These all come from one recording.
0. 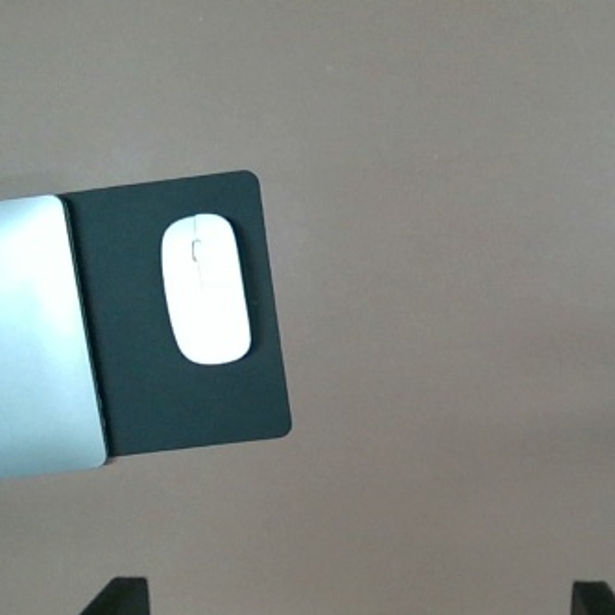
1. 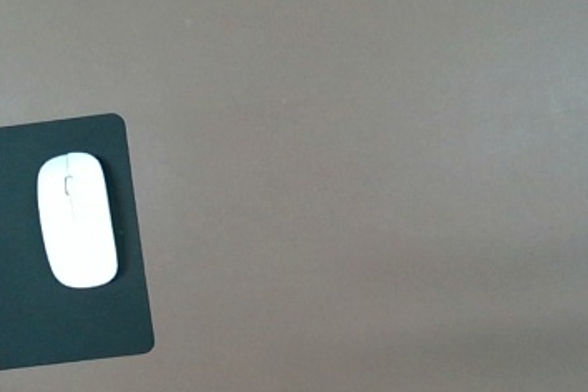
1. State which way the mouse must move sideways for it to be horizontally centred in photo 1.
Right.
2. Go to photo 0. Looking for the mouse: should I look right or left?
Left.
